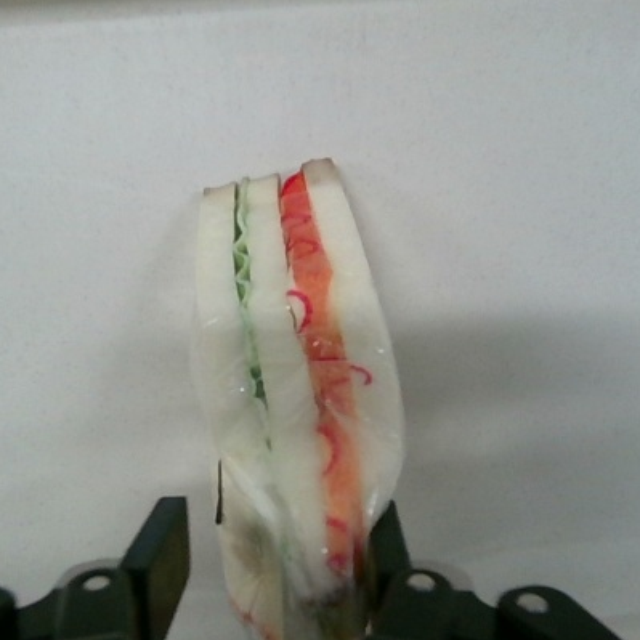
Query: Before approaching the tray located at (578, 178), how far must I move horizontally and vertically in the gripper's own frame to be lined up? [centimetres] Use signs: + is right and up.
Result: (+10.2, +9.5)
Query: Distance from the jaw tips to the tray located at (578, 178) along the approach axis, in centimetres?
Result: 7.2
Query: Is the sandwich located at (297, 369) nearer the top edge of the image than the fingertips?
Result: yes
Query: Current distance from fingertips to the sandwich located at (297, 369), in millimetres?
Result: 45
